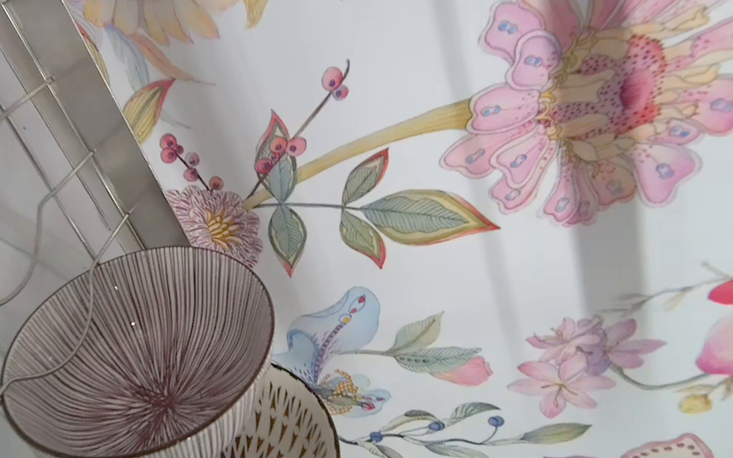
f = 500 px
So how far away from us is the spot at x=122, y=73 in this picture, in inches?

About 11.8 in.

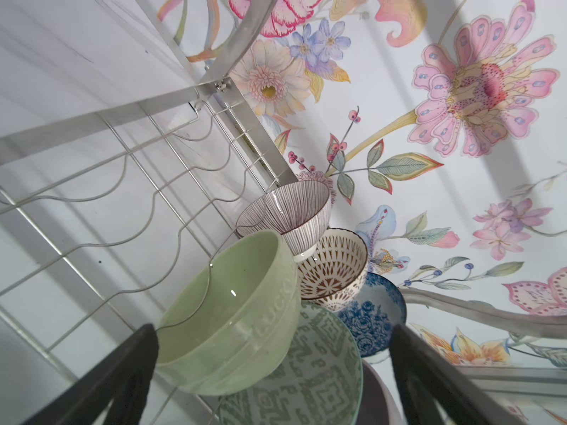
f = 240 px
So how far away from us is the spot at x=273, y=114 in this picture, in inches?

About 15.3 in.

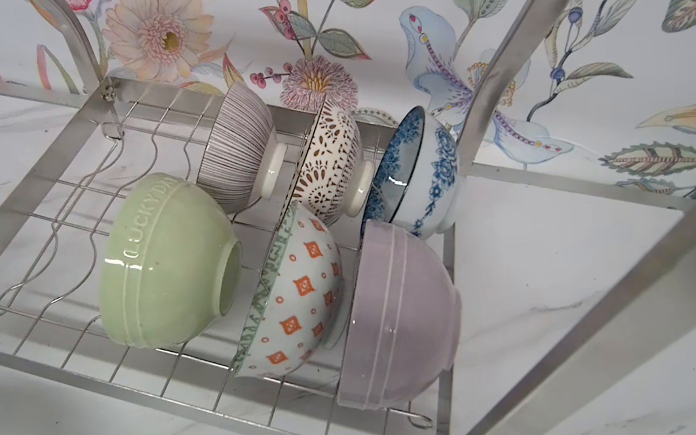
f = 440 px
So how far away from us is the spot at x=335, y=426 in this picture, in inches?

About 12.8 in.

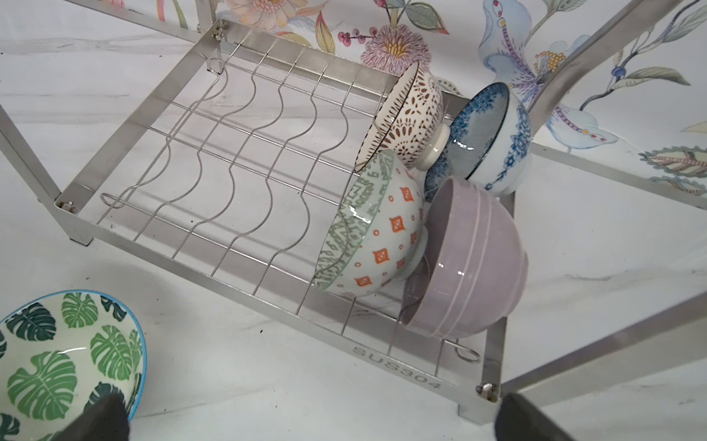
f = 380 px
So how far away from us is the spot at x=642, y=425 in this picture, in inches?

About 14.0 in.

